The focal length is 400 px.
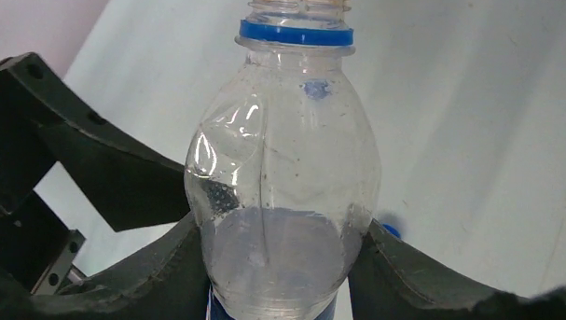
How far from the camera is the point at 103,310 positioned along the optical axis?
61 mm

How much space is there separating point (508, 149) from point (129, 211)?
312mm

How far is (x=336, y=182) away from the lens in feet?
0.357

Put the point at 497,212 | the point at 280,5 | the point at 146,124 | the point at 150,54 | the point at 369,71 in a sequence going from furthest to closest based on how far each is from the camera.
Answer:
the point at 150,54
the point at 146,124
the point at 369,71
the point at 497,212
the point at 280,5

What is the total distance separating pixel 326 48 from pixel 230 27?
44.7 cm

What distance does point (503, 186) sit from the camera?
0.341 m

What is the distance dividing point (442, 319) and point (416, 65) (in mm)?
385

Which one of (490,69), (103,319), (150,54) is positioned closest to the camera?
(103,319)

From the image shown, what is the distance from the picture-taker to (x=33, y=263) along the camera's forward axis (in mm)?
188

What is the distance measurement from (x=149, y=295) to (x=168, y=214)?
13.6cm

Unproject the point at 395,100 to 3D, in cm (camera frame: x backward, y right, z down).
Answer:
(-40.3, 11.3, -6.0)

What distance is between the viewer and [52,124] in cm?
18.3

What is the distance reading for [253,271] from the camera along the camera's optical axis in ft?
0.370

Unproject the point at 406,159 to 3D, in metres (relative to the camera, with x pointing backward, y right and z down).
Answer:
(-0.381, 0.116, -0.001)

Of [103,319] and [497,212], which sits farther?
[497,212]

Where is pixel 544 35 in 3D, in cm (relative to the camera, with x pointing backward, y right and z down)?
(-36.8, 23.9, -11.4)

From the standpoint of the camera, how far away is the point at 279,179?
106 mm

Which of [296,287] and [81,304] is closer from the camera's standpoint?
[81,304]

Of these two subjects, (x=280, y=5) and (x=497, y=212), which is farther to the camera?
(x=497, y=212)

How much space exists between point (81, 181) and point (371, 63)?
31.8 cm

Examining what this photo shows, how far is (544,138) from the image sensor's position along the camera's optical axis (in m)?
0.341

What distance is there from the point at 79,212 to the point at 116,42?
25.7cm

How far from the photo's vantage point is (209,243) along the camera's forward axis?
0.118 metres
